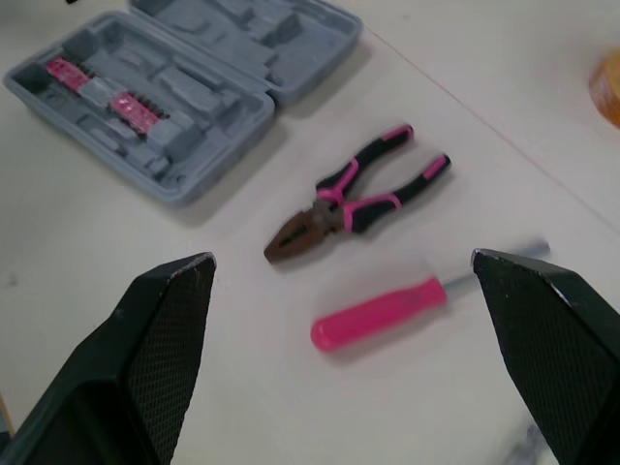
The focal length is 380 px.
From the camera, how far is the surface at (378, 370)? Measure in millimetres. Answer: 219 millimetres.
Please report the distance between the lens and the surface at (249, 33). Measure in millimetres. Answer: 352 millimetres.
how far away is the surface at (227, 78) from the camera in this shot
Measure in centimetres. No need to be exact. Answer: 31 centimetres.
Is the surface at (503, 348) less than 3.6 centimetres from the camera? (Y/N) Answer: N.
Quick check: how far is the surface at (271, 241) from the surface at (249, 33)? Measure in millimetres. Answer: 219 millimetres.
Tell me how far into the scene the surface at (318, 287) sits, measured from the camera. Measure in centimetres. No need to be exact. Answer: 24 centimetres.
